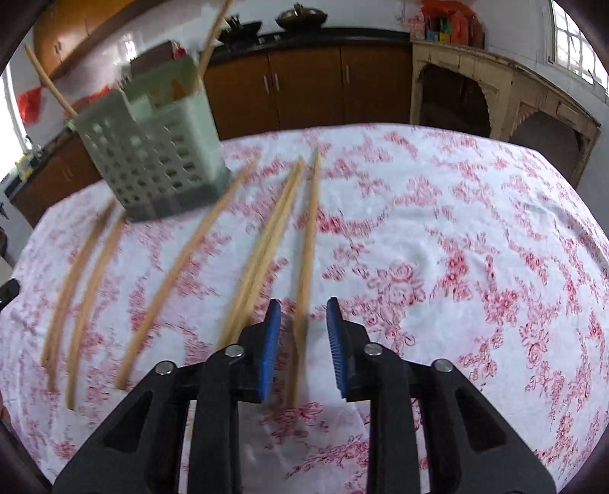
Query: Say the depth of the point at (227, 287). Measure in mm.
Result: 152
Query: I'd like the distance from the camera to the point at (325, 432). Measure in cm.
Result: 9.0
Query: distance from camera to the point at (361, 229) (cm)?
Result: 17.5
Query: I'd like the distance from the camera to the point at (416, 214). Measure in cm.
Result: 18.0
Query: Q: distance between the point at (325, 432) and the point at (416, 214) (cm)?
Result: 17.2
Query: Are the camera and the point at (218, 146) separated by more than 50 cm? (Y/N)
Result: N
